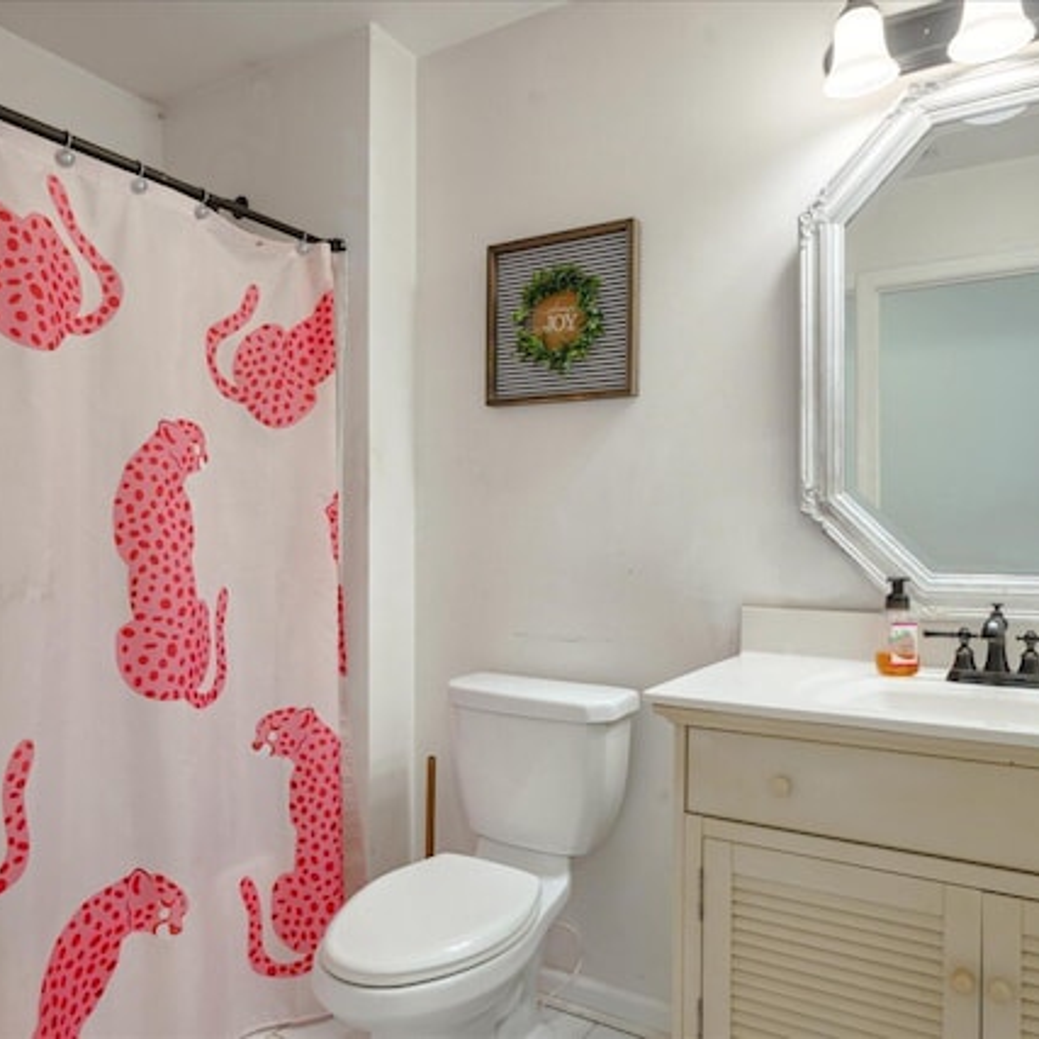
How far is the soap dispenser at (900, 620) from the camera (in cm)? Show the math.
Edge pixels: (899, 576), (897, 676)
True size ≈ 18.1 cm
Size in the image = √((899 − 897)² + (676 − 576)²) = 100 px
Focal length ≈ 810 px
Depth = focal length × true size ÷ size in the image = 810 × 18.1 ÷ 100 = 146.6 cm
